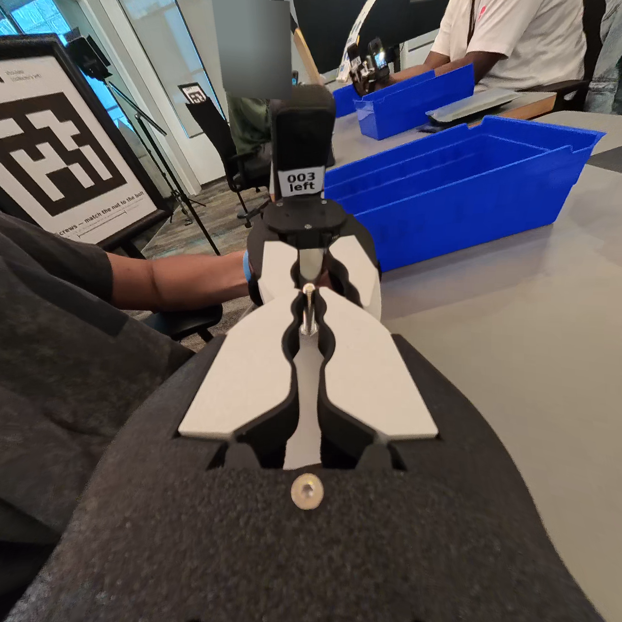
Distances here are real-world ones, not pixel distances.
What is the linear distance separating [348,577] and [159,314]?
54.0cm

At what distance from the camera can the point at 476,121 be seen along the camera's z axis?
0.667 metres

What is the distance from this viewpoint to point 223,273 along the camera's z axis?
417 mm

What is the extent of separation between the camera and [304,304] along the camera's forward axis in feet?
0.433

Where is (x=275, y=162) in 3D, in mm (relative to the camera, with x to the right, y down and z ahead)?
(-28, -118, 207)

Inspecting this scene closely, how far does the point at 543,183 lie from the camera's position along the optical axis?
30.4 cm

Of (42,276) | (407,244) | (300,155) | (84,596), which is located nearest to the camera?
(84,596)

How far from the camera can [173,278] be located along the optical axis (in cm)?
42.5

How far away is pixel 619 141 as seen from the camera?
0.447 meters

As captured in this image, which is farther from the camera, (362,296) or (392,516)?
(362,296)

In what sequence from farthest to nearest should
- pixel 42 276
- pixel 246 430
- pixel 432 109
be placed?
1. pixel 432 109
2. pixel 42 276
3. pixel 246 430

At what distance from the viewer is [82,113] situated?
46.7cm

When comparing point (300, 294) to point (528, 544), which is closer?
point (528, 544)

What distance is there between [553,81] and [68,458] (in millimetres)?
1562

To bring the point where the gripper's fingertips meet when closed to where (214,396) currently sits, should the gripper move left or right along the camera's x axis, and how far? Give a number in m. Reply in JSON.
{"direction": "left", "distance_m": 0.026}

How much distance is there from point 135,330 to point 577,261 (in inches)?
20.06

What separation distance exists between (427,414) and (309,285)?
3.19 inches

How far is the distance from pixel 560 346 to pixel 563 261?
12.9 centimetres

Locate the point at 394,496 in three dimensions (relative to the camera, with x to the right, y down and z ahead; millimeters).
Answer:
(16, 35, 49)

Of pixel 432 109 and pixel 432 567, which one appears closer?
pixel 432 567

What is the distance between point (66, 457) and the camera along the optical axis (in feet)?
0.622

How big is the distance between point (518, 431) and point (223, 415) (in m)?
0.230

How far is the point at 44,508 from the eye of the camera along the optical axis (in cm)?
16.7

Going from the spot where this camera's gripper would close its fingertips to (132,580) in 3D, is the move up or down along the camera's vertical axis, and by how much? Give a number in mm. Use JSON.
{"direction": "down", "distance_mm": 50}

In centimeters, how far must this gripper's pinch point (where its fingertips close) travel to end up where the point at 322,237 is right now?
9.3

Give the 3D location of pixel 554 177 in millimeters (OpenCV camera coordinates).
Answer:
(280, -153, 300)

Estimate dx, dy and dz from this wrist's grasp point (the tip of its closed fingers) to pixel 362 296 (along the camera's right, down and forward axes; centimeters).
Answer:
(3.5, 0.0, 3.1)
